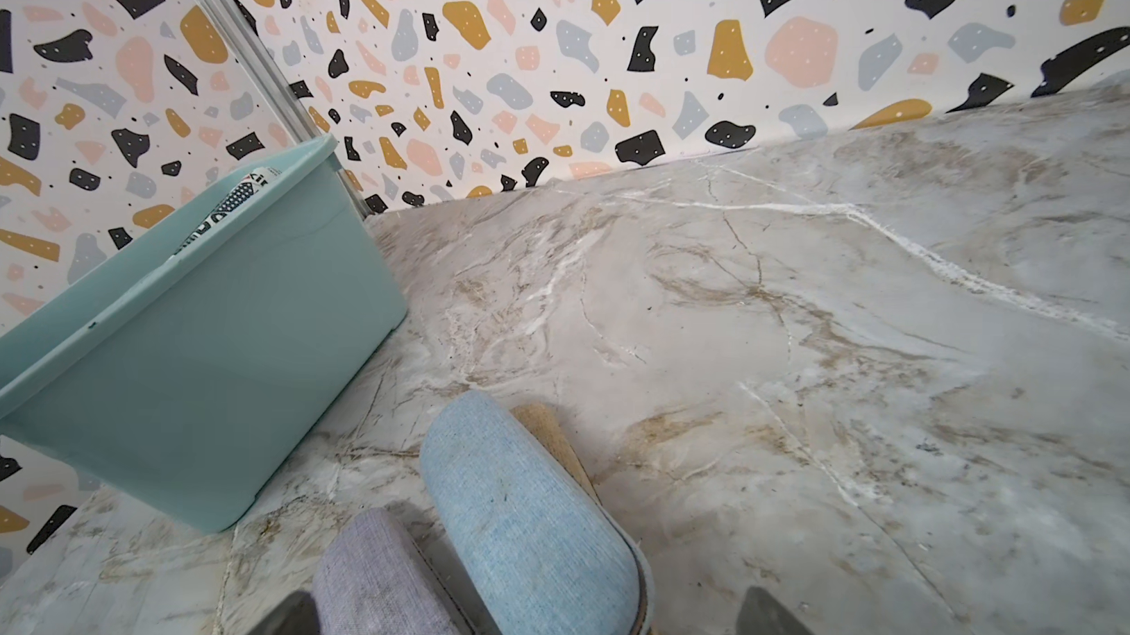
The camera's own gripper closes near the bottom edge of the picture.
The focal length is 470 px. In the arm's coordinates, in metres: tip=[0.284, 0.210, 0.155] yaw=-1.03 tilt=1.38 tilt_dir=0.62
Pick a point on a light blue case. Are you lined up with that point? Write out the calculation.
Light blue case: at (527, 534)
Where the gripper would land if lowered straight down: below the image
Error right in the image ≈ -0.031 m
Error up in the image ≈ 0.064 m
Image right, in the arm's axes = (cos(yaw), sin(yaw)) = (cos(-1.03), sin(-1.03)) = (0.515, -0.857)
Image up, in the arm's axes = (-sin(yaw), cos(yaw)) = (0.857, 0.515)
Move = error right × image right + error up × image up = -0.031 × (0.515, -0.857) + 0.064 × (0.857, 0.515) = (0.039, 0.060) m
New position = tip + move = (0.284, 0.210) + (0.039, 0.060) = (0.323, 0.270) m
Distance to move = √(0.039² + 0.060²) = 0.072 m
Lined up (within 0.02 m)? 0.072 ≥ 0.02, so no
